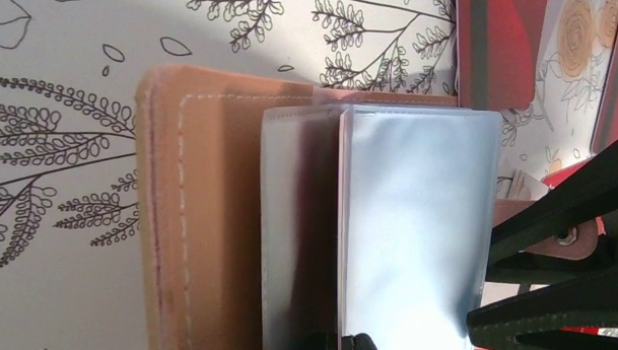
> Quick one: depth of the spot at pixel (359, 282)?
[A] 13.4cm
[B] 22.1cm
A
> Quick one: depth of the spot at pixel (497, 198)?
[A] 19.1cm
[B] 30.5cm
A
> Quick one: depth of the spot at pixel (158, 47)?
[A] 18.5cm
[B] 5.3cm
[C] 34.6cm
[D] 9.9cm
D
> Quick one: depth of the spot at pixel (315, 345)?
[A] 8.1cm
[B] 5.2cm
A
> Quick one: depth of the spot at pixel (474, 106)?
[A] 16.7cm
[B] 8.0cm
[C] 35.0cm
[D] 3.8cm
A
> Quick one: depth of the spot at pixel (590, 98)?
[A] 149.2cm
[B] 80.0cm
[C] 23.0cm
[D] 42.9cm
C
